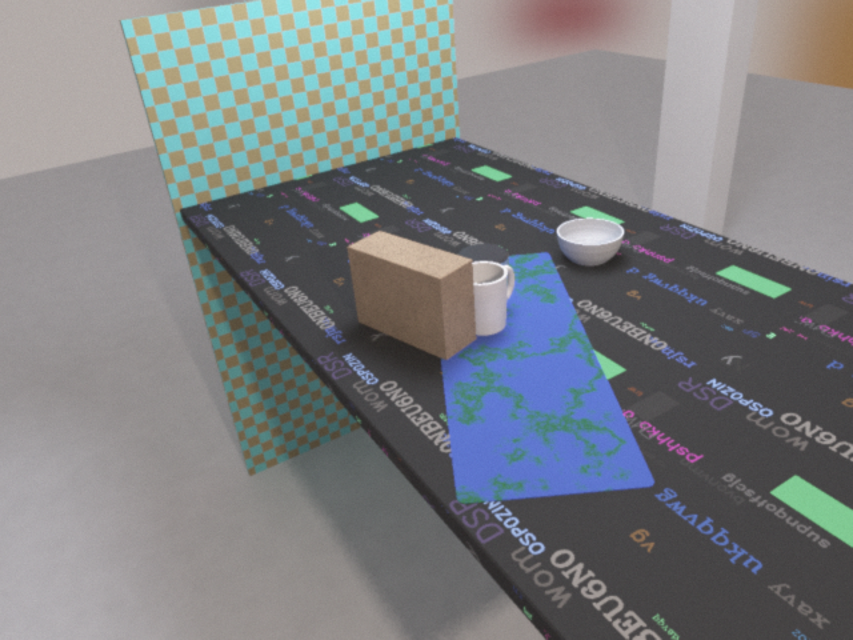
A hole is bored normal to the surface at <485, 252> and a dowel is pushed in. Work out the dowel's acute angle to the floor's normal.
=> 0°
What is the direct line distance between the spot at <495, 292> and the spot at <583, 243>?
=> 32 centimeters
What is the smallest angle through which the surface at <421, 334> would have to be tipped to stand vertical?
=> 0°
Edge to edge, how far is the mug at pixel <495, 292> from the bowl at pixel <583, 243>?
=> 15 centimeters
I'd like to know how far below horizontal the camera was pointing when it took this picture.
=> 31°
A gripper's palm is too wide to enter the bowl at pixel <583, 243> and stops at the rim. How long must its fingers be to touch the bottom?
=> 4 centimeters
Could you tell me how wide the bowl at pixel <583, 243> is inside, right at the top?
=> 10 centimeters
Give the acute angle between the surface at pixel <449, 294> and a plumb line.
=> 0°
